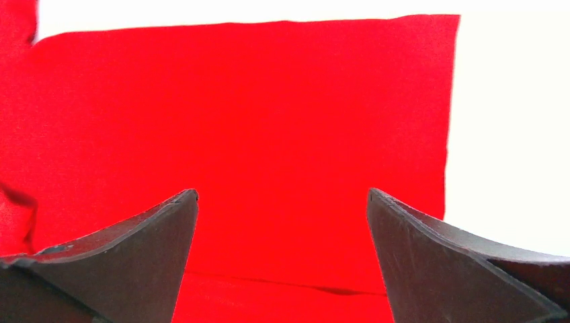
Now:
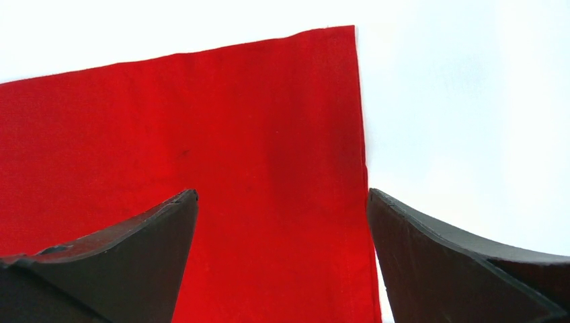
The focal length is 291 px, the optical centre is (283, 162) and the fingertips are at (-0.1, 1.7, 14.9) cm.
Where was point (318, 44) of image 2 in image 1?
[420, 30]
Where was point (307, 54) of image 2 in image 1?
[408, 37]
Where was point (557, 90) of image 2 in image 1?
out of view
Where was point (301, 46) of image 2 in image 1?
[402, 30]
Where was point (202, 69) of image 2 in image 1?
[304, 40]
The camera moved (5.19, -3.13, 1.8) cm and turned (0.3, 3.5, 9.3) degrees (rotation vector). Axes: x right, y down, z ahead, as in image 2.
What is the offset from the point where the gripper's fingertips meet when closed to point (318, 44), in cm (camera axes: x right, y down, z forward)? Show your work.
Same point in image 1: (420, 30)
Lens distortion: small
With the camera's turn undone = (420, 30) rotated by (-0.3, -3.5, -9.3) degrees = (377, 17)
Shift in x = 377 - 318 = 59 px
Pixels from centre = 377 - 283 = 94 px
Depth = (focal length * move right - pixels from centre * move ahead) / shift = (291 * 5.19 - 94 * 1.8) / 59 = (1510.29 - 169.2) / 59 = 1341.09 / 59 = 22.7 cm
Right of the camera = (x - centre x) * depth / focal length = (318 - 283) * 22.7 / 291 = 2.7 cm
Down from the camera = (y - centre y) * depth / focal length = (44 - 162) * 22.7 / 291 = -9.2 cm
From the fingertips = (right, down, depth) - fingertips = (2.7, -9.2, 22.7) - (-0.1, 1.7, 14.9) = (2.8, -10.9, 7.8) cm
Between the fingers? no
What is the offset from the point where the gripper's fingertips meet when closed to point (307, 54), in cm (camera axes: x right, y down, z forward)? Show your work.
Same point in image 1: (408, 37)
Lens distortion: small
With the camera's turn undone = (408, 37) rotated by (-0.3, -3.5, -9.3) degrees = (366, 25)
Shift in x = 366 - 307 = 59 px
Pixels from centre = 366 - 283 = 83 px
Depth = (focal length * move right - pixels from centre * move ahead) / shift = (291 * 5.19 - 83 * 1.8) / 59 = (1510.29 - 149.4) / 59 = 1360.89 / 59 = 23.1 cm
Right of the camera = (x - centre x) * depth / focal length = (307 - 283) * 23.1 / 291 = 1.9 cm
Down from the camera = (y - centre y) * depth / focal length = (54 - 162) * 23.1 / 291 = -8.6 cm
From the fingertips = (right, down, depth) - fingertips = (1.9, -8.6, 23.1) - (-0.1, 1.7, 14.9) = (2.0, -10.3, 8.2) cm
Between the fingers? no
